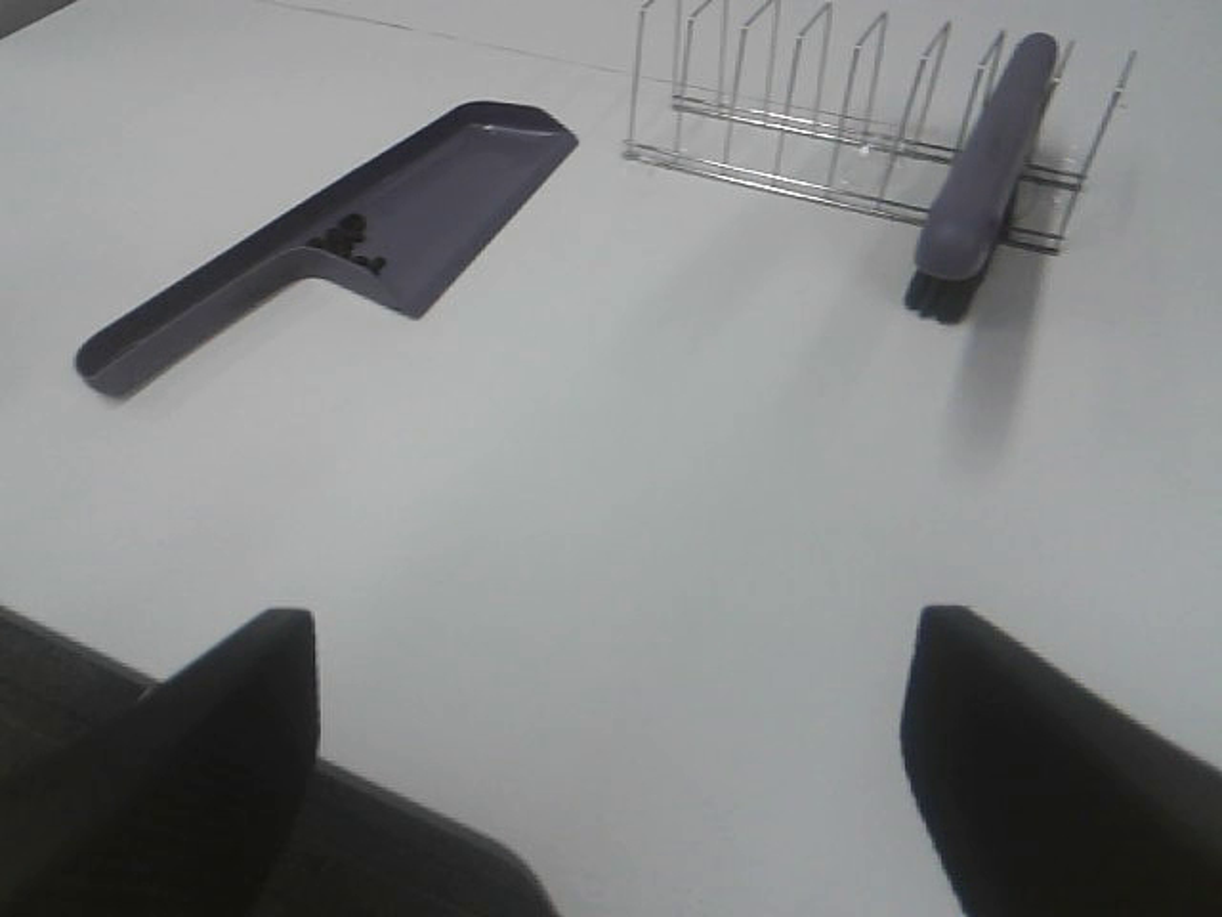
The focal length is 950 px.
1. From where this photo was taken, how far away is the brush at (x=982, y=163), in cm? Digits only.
46.6
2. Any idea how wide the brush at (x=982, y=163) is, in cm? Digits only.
3.5
